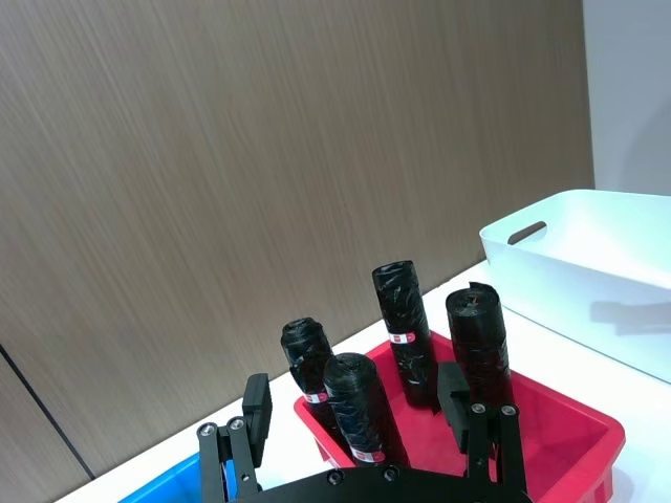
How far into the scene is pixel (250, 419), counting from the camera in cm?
about 15.8 centimetres
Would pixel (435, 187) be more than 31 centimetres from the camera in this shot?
yes
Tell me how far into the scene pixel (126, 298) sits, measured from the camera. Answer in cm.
about 49.4 centimetres
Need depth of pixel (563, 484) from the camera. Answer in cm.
about 26.8 centimetres
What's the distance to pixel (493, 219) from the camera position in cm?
about 74.9 centimetres
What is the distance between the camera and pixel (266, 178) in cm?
about 54.7 centimetres
